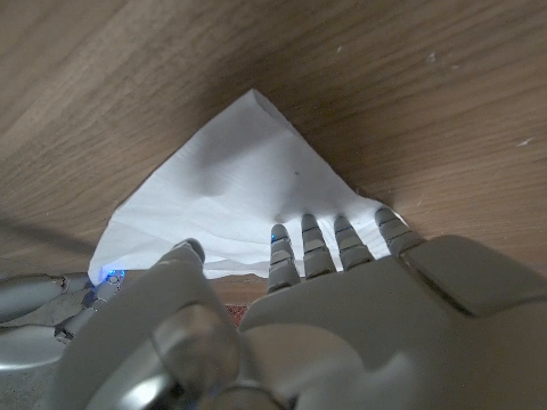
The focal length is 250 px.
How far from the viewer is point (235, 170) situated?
146 mm

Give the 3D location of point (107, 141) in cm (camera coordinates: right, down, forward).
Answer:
(-9.9, -3.4, 15.5)

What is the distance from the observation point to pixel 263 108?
0.118 metres

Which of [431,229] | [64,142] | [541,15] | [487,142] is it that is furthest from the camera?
[431,229]

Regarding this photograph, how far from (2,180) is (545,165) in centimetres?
37.4

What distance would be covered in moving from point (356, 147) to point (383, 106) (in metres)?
0.026

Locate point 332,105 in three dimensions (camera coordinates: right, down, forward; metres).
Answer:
(0.026, -0.041, 0.113)

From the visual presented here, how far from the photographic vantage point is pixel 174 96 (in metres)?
0.120

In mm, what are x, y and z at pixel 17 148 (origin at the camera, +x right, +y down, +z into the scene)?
(-167, -34, 171)

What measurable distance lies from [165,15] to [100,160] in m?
0.117

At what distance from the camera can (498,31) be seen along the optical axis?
0.266 feet

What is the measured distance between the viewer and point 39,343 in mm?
263

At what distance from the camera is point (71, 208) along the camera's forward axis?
0.824 feet

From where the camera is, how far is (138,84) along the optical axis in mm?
117

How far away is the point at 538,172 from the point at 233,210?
0.180 m

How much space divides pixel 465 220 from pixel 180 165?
0.672 feet

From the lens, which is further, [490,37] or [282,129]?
[282,129]

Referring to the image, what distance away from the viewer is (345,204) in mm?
165

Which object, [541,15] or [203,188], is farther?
[203,188]

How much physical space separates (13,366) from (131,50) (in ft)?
1.023

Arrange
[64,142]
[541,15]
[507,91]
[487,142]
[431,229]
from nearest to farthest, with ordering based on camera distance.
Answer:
[541,15], [507,91], [487,142], [64,142], [431,229]

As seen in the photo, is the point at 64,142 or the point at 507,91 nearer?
the point at 507,91

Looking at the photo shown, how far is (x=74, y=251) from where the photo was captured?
1.302 feet
